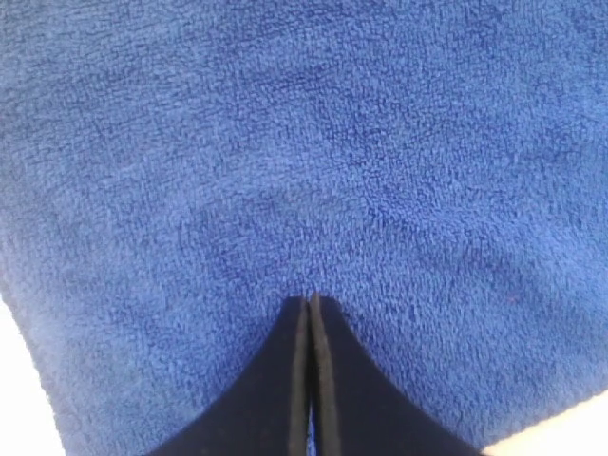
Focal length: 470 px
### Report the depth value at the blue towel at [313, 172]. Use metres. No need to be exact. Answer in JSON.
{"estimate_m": 0.11}

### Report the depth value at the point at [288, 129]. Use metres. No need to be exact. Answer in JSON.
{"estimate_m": 0.11}

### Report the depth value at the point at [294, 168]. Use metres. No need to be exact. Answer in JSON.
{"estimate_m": 0.11}

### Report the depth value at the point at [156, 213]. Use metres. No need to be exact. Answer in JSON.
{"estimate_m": 0.11}

